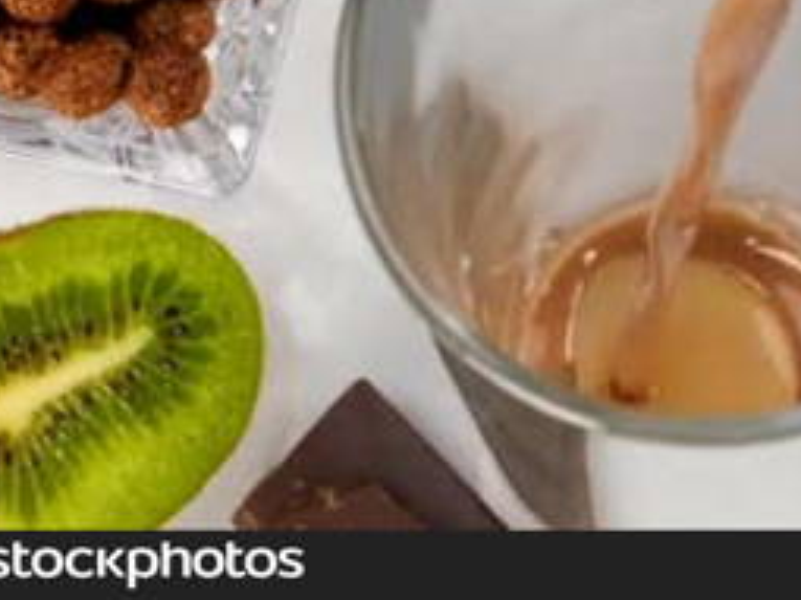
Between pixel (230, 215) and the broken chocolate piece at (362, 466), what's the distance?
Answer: 4.5 cm
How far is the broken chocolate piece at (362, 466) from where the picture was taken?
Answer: 58.4 cm
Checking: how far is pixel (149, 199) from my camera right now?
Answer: 60.0 cm
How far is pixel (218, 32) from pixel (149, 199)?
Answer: 3.2 cm
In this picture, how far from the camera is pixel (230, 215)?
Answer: 60.0 cm
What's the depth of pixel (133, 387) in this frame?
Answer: 59.0 cm
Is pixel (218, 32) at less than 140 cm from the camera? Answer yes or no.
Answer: yes
